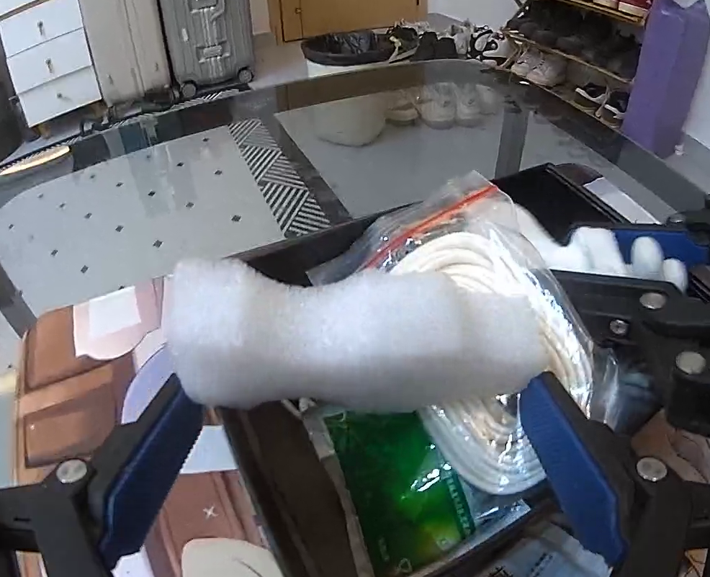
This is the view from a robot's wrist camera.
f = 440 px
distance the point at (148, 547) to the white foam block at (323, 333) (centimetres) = 13
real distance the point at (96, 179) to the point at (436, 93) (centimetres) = 38
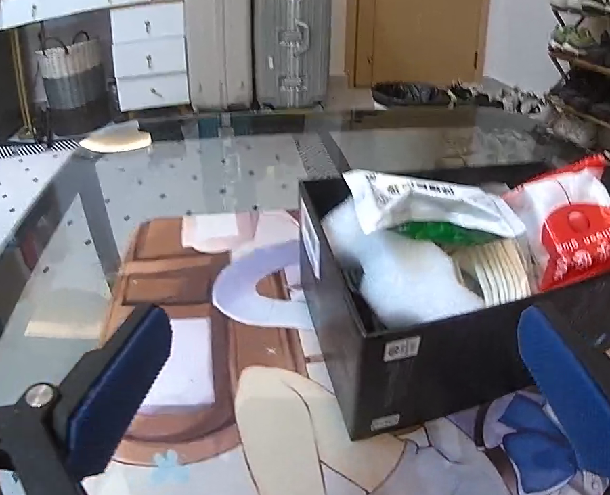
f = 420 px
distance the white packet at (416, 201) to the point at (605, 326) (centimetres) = 13
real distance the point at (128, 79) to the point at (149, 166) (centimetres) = 155
